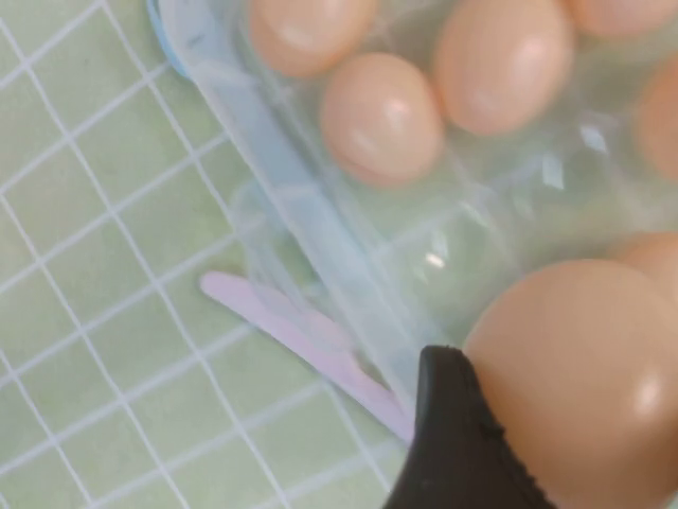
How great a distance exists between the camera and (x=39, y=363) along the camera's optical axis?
313 millimetres

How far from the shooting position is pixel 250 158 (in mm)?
254

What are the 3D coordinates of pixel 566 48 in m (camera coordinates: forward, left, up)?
(0.200, -0.072, 0.067)

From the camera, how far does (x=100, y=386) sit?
306mm

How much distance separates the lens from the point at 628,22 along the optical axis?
194 mm

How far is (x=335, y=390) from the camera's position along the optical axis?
271 millimetres

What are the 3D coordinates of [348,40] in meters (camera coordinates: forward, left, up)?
(0.210, -0.005, 0.072)

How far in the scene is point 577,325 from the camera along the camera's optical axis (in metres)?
0.11

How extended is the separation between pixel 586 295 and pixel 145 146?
0.711 feet

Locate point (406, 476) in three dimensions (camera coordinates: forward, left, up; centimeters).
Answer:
(7.1, -0.8, -2.3)

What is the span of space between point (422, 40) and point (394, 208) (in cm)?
6.4

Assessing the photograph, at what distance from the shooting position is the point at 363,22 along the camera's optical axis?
21.0 cm

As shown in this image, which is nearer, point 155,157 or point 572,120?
point 572,120

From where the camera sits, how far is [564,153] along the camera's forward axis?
240mm

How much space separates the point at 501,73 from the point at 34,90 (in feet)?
0.69

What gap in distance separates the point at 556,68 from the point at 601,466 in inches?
5.34

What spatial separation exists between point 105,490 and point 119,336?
7.8cm

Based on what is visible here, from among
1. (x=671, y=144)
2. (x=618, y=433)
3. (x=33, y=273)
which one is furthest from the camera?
(x=33, y=273)

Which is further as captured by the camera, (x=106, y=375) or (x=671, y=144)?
(x=106, y=375)

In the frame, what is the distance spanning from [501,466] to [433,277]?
0.19 m

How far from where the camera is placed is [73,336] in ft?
1.00

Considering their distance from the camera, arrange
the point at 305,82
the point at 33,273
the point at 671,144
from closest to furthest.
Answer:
the point at 671,144, the point at 305,82, the point at 33,273
